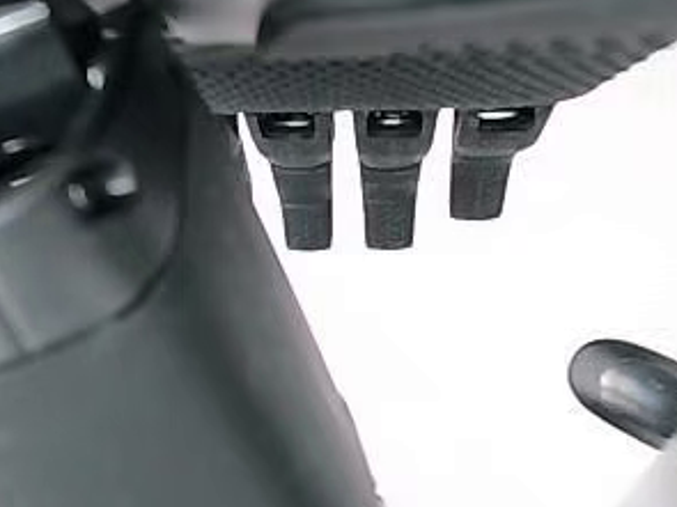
1. Please determine how far apart pixel 299,455 and pixel 597,161 are. In cm, please. Format: JSON
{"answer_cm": 54.9}
2. Tell me the distance from the viewpoint to pixel 10,26. In cm, please. Format: JSON
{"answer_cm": 5.3}
3. Say the depth of pixel 299,455. In cm, please. Format: JSON
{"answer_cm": 7.2}
4. Report the depth value at pixel 671,63. In cm, please. Format: JSON
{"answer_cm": 56.0}
5. How far into the scene is pixel 501,99, counting from the camera, in cm? Format: JSON
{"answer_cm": 9.9}
6. Depth order question: does pixel 83,30 come after pixel 597,161 going away from the camera? Format: JSON
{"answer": false}
7. Could you estimate how far pixel 214,166 is from the camera, in cm? Format: JSON
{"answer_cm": 6.6}
